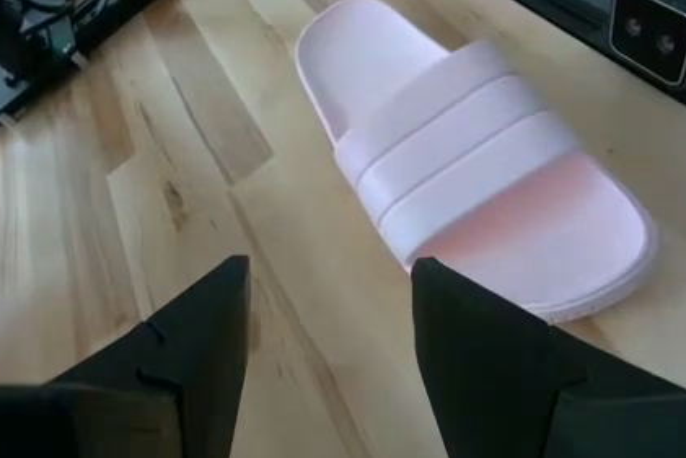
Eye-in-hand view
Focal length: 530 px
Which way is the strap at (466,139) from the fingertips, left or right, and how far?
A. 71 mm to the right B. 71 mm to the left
A
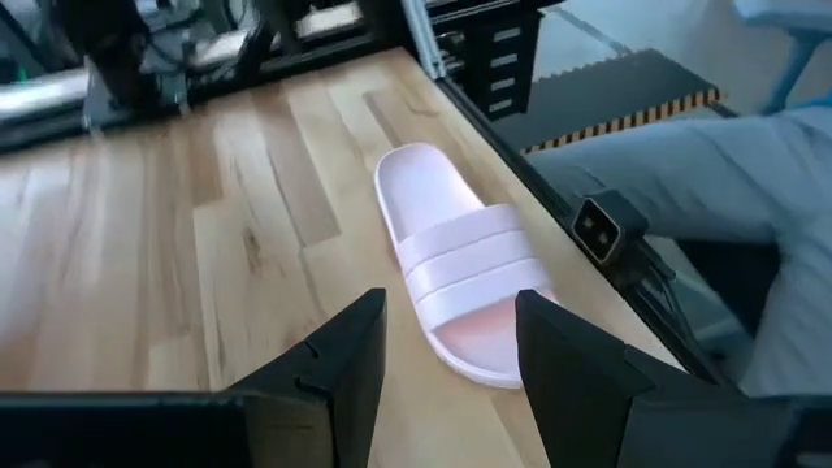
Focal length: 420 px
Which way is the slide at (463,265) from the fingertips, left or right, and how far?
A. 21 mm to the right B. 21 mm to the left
A
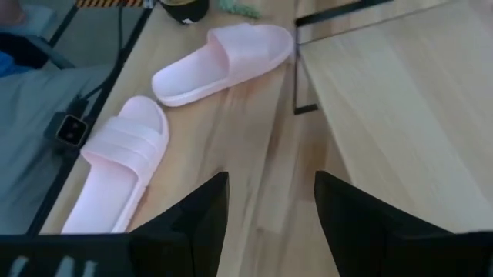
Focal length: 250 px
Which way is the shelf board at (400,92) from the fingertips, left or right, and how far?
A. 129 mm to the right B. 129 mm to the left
A
